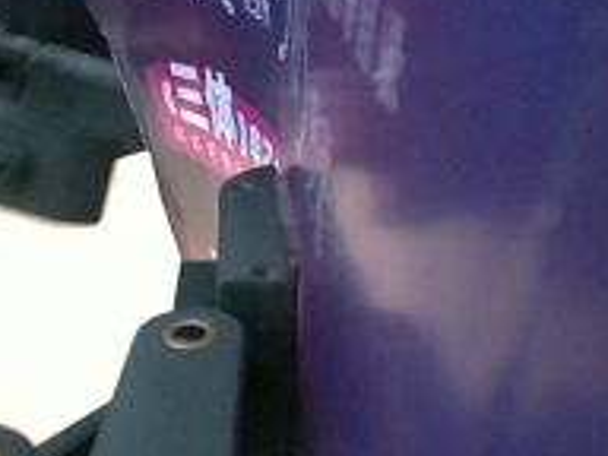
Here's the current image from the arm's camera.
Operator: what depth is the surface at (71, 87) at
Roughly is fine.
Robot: 0.21 meters
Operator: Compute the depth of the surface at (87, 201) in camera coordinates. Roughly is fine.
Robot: 0.15 meters
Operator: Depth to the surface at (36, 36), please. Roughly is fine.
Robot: 1.17 meters
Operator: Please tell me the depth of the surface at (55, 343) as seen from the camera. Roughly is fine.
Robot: 0.37 meters
